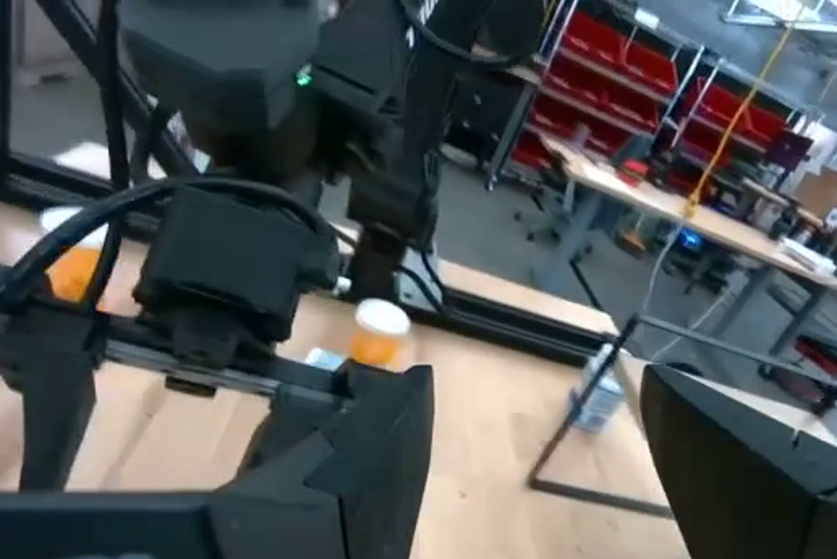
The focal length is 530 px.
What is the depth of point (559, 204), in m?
3.711
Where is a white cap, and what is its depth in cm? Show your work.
Position in the image: (381, 316)
Opposite edges: (356, 309), (410, 327)
Size in pixels = sqrt((410 - 356)**2 + (327 - 309)**2) = 57 px
Physical size ~ 4.7 cm
Depth = focal length * physical size / size in pixels = 530 * 4.7 / 57 = 43.7 cm
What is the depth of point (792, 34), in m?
4.470
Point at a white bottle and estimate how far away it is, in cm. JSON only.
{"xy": [604, 402], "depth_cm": 52.3}
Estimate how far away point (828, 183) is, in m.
3.109
